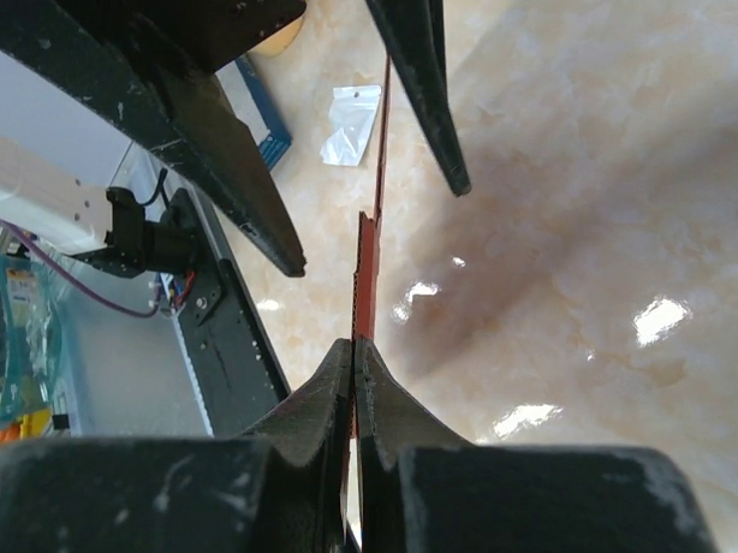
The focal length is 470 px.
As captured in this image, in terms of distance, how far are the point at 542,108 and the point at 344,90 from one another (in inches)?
8.14

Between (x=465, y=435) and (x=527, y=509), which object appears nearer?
(x=527, y=509)

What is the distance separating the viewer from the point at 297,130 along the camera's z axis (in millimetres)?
509

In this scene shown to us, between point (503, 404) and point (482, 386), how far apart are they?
1.9cm

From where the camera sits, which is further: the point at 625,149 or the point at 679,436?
the point at 625,149

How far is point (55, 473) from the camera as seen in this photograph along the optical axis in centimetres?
3.1

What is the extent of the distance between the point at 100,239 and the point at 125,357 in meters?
0.301

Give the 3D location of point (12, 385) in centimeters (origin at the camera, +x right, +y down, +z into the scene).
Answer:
(-61.3, 18.7, 79.4)

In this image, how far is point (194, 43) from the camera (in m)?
0.147

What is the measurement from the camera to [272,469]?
0.105ft

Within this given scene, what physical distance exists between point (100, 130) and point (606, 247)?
0.776 metres

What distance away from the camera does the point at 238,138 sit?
0.474ft

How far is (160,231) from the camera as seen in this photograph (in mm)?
562

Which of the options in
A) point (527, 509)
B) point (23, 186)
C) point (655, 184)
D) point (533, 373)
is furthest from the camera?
point (23, 186)

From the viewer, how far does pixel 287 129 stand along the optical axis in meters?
0.520

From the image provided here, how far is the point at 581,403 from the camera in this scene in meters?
0.292

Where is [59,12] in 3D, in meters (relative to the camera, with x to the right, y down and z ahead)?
(-0.063, -0.054, 0.096)

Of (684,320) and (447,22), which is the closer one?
(684,320)

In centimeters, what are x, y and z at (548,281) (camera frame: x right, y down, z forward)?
(12.0, 0.4, 31.5)

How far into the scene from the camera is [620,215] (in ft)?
0.954

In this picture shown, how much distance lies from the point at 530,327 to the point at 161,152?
10.51 inches

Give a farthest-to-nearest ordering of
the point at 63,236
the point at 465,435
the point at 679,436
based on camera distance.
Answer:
the point at 63,236 > the point at 465,435 > the point at 679,436

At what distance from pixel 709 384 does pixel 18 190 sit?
51.1 cm
